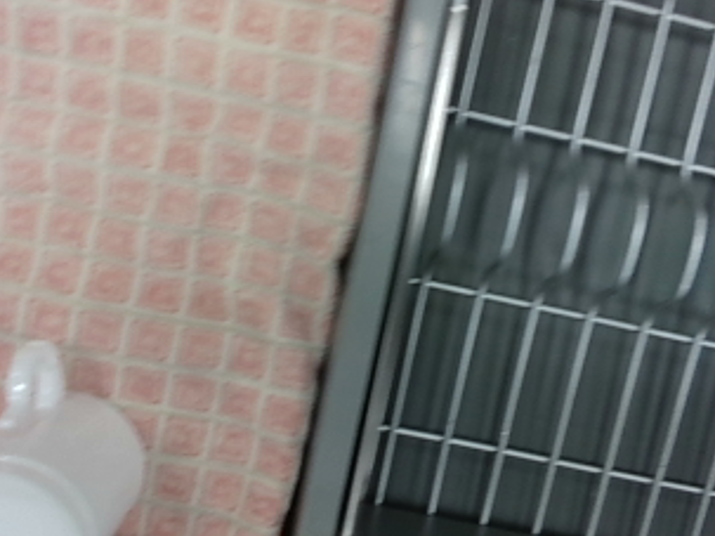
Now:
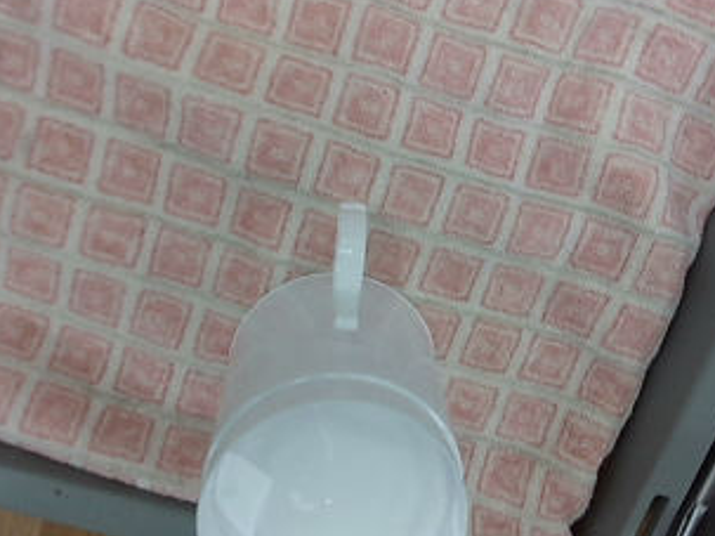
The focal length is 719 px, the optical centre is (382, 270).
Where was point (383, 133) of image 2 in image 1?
[74, 290]
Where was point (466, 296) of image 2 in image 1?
[158, 400]
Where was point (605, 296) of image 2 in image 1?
[256, 390]
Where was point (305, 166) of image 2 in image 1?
[19, 319]
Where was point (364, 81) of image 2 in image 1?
[58, 256]
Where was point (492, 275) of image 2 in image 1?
[174, 382]
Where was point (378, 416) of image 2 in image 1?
[11, 490]
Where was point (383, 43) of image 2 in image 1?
[68, 230]
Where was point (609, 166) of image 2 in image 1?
[238, 298]
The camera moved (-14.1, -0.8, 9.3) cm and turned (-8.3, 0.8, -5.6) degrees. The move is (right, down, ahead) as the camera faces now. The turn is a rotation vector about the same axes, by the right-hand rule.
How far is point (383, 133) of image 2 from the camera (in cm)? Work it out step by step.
Match in image 1: (74, 290)
Lens distortion: small
With the camera's turn undone = (74, 290) rotated by (8.3, -0.8, 5.6) degrees = (64, 154)
Parallax in x = 64 − 383 = -319 px
Pixels from centre = 64 − 382 = -318 px
Depth = (focal length × move right − pixels from centre × move ahead) / parallax = (719 × (-14.1) − (-318) × 9.3) / (-319) = (-10137.9 − (-2957.4)) / (-319) = -7180.5 / (-319) = 22.5 cm
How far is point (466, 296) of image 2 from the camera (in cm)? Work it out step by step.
Match in image 1: (158, 400)
Lens distortion: small
With the camera's turn undone = (158, 400) rotated by (8.3, -0.8, 5.6) degrees = (144, 272)
Parallax in x = 144 − 466 = -322 px
Pixels from centre = 144 − 382 = -238 px
Depth = (focal length × move right − pixels from centre × move ahead) / parallax = (719 × (-14.1) − (-238) × 9.3) / (-322) = (-10137.9 − (-2213.4)) / (-322) = -7924.5 / (-322) = 24.6 cm
